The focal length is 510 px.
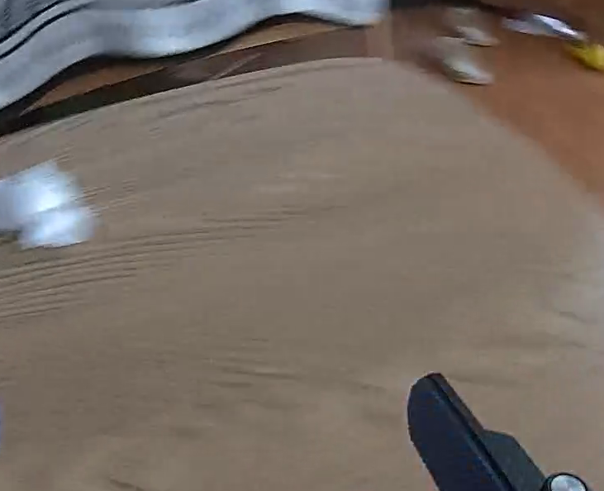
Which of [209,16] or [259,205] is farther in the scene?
[209,16]

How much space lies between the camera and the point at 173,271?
0.298 meters

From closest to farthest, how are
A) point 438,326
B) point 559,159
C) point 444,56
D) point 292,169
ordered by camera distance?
point 438,326, point 292,169, point 559,159, point 444,56

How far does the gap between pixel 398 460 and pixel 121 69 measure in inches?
37.33

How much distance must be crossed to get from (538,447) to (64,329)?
260 millimetres

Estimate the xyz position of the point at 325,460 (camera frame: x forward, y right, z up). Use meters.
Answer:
(0.209, 0.013, -0.093)

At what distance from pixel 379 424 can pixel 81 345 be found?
0.539 ft

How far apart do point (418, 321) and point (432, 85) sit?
0.914 ft

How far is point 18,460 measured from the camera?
204 mm

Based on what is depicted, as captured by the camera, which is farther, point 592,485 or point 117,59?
point 117,59

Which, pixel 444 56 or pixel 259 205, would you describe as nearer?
pixel 259 205

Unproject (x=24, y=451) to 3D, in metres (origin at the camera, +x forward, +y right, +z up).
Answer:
(0.209, -0.133, -0.104)

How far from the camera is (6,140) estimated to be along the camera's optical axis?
1.444ft

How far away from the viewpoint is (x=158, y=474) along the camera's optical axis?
0.204 metres

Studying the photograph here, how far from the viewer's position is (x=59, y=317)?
0.898 ft

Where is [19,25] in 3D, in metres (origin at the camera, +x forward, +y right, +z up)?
(0.813, -0.534, 0.440)

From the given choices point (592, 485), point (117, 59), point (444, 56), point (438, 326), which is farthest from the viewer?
point (444, 56)

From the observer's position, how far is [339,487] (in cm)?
19.9

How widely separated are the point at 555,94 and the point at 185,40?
109.0 centimetres

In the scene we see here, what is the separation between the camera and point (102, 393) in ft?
0.772

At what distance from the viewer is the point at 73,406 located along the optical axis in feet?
0.753

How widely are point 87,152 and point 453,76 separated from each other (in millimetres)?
1291

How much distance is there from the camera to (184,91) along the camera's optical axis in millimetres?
475
